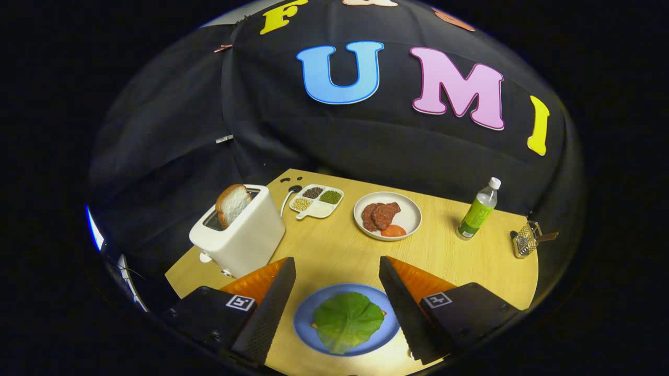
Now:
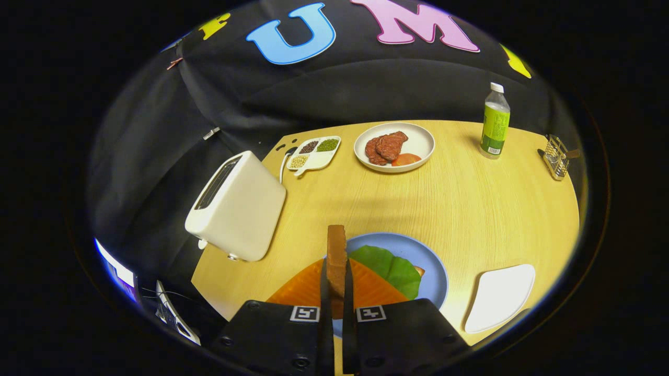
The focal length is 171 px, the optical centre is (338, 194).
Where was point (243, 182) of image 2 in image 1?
[257, 218]
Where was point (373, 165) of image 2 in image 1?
[366, 230]
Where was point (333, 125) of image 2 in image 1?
[339, 175]
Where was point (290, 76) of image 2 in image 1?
[319, 114]
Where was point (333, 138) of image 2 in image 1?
[337, 191]
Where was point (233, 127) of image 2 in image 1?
[246, 141]
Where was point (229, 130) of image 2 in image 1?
[241, 141]
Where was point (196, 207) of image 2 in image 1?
[205, 220]
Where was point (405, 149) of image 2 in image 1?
[396, 221]
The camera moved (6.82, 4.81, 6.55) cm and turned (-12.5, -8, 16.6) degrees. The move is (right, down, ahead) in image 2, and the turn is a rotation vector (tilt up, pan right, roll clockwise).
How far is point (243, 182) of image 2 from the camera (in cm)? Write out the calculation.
Match in image 1: (257, 218)
Lens distortion: too large to triangulate
Estimated depth ≈ 28.0 cm
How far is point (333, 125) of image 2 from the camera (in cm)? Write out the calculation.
Match in image 1: (339, 175)
Lens distortion: too large to triangulate
Estimated depth ≈ 62.7 cm
